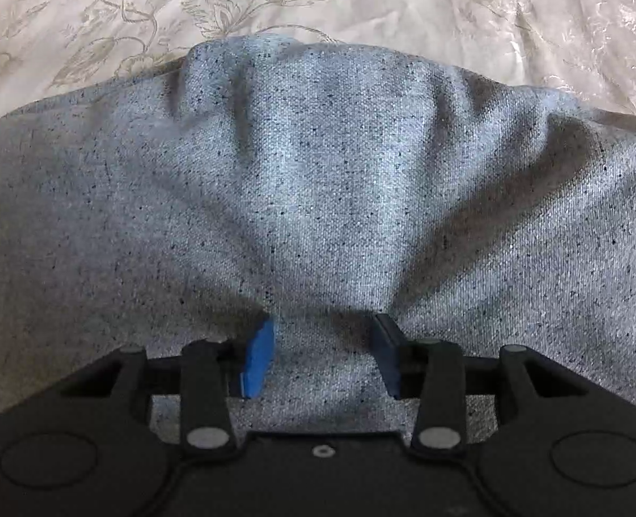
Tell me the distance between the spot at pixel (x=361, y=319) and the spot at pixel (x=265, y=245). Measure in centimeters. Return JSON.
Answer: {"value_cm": 5}
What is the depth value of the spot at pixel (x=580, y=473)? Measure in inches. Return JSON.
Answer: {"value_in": 2}
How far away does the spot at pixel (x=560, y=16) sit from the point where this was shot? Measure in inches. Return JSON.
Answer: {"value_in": 10}
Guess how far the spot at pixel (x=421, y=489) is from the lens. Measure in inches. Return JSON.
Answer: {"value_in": 2}
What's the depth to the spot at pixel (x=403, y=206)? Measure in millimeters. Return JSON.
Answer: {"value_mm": 149}
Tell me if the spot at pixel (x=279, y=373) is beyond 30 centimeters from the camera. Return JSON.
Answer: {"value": false}
